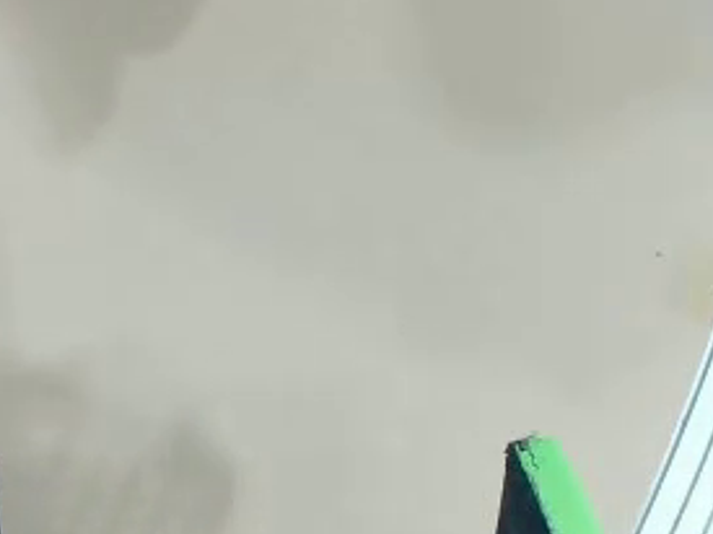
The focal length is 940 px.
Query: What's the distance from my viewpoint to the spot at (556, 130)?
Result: Roughly 49.4 centimetres.
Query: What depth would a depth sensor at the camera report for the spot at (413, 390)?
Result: Roughly 47.4 centimetres.
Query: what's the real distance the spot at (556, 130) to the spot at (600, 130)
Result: Roughly 2.7 centimetres.
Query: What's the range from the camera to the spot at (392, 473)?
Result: Roughly 47.1 centimetres.
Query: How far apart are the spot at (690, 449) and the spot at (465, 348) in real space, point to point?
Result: Roughly 28.8 centimetres.
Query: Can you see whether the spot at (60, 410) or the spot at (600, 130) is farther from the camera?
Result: The spot at (600, 130).
